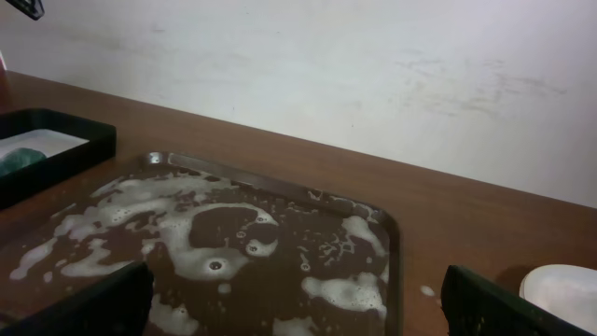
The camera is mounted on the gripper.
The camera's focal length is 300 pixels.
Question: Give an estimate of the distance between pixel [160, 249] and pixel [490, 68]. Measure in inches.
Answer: 22.1in

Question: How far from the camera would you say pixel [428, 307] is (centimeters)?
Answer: 30.4cm

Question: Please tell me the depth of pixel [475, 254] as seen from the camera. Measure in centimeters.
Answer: 38.5cm

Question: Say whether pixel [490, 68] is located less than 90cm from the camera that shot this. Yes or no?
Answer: yes

